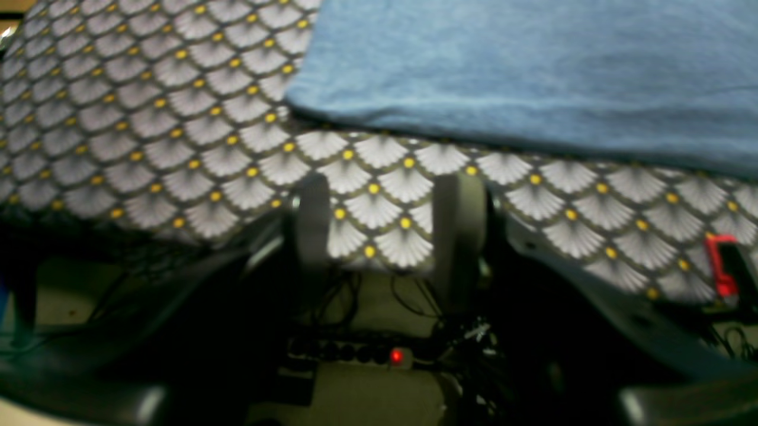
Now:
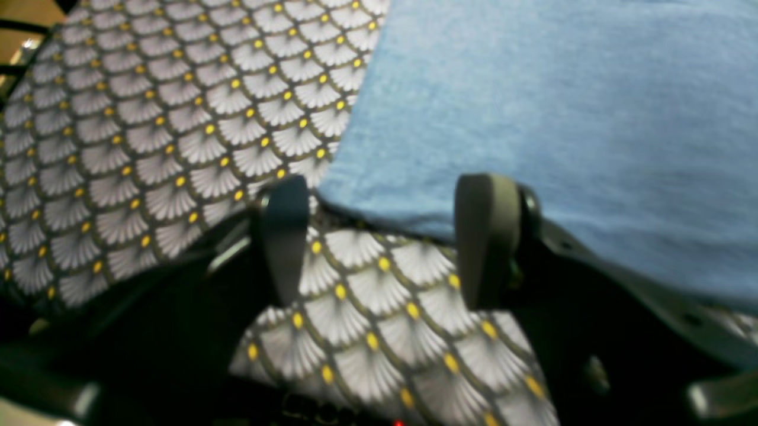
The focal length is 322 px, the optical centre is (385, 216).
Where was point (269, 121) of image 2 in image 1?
[237, 44]
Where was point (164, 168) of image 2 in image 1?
[142, 93]
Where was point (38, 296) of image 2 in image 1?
[44, 211]
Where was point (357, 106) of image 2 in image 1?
[318, 23]
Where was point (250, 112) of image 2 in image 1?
[217, 37]
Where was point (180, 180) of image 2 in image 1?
[159, 102]
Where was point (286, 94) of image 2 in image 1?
[250, 17]
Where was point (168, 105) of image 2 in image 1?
[139, 36]
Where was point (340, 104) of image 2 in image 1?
[302, 23]
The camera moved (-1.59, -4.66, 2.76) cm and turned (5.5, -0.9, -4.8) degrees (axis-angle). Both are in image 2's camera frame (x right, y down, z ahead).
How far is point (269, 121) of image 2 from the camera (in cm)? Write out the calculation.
In image 1: (237, 44)
Lens distortion: small
Without the rotation = (237, 44) rotated by (-5.5, 0.9, 4.8) degrees = (263, 72)
Disparity in y = 72 - 121 = -49 px
Pixels from centre = 72 - 216 = -144 px
Depth = (focal length * move down - pixels from centre * move ahead) / disparity = (322 * (-4.66) - (-144) * 2.76) / (-49) = (-1500.52 - (-397.44)) / (-49) = -1103.08 / (-49) = 22.5 cm
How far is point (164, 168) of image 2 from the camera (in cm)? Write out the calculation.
In image 1: (142, 93)
Lens distortion: small
Without the rotation = (142, 93) rotated by (-5.5, 0.9, 4.8) degrees = (167, 110)
Disparity in y = 110 - 168 = -58 px
Pixels from centre = 110 - 216 = -106 px
Depth = (focal length * move down - pixels from centre * move ahead) / disparity = (322 * (-4.66) - (-106) * 2.76) / (-58) = (-1500.52 - (-292.56)) / (-58) = -1207.96 / (-58) = 20.8 cm
